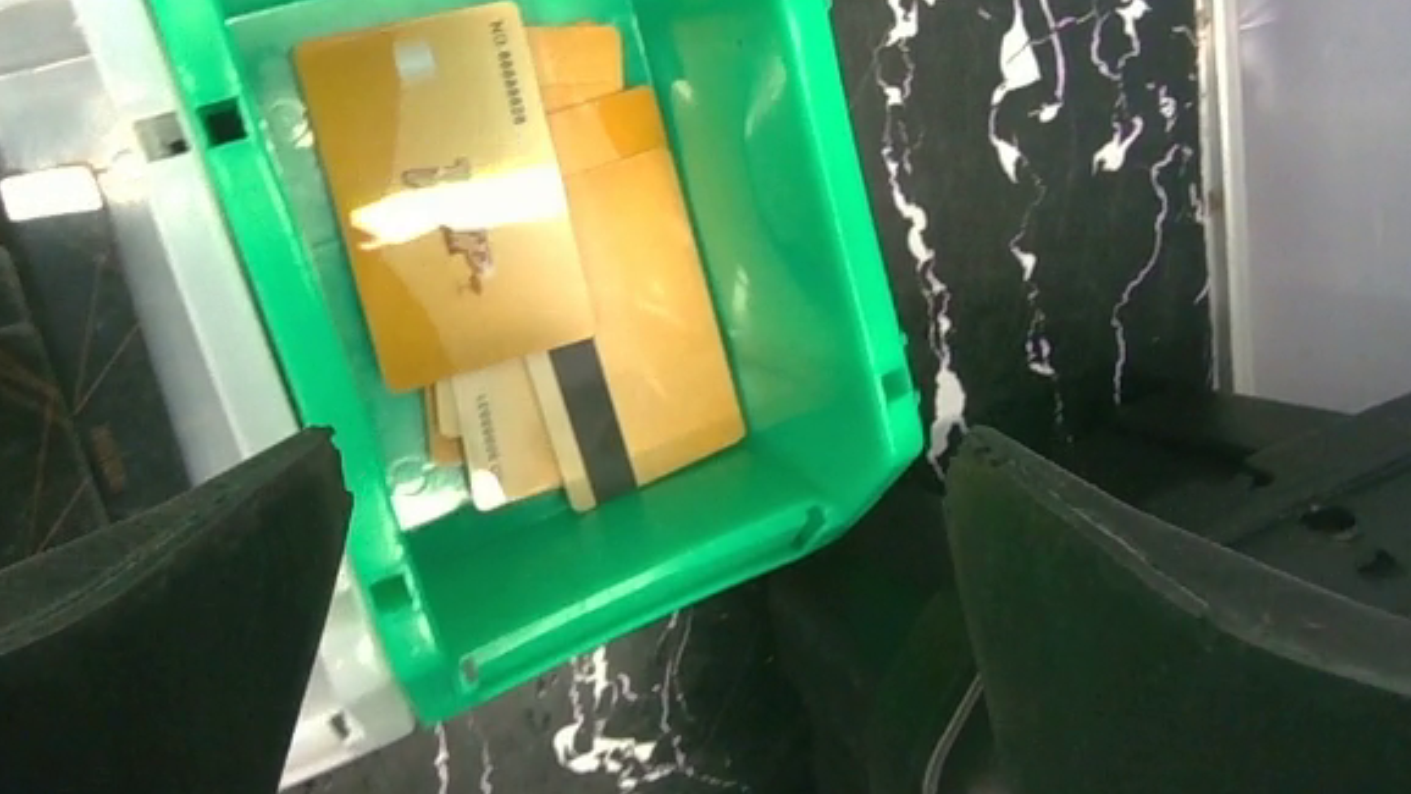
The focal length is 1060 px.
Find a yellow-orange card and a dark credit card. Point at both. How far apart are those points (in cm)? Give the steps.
Yellow-orange card: at (421, 91), depth ≈ 25.2 cm
Dark credit card: at (32, 213), depth ≈ 23.0 cm
Difference in the image plane ≈ 8.6 cm
Depth difference = 25.2 − 23.0 = 2.2 cm
Straight-line distance = √(difference in the image plane² + depth difference²) = √(8.6² + 2.2²) = 8.9 cm
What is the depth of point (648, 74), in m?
0.277
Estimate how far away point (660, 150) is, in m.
0.276
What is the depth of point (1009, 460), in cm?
12.7
